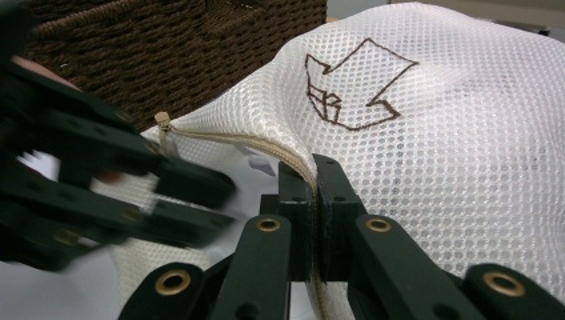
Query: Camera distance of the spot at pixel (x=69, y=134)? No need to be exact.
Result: 126 mm.
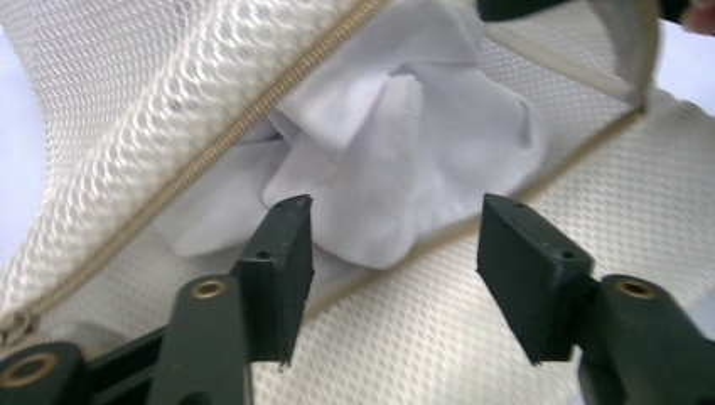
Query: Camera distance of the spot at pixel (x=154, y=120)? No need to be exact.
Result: 99 mm.
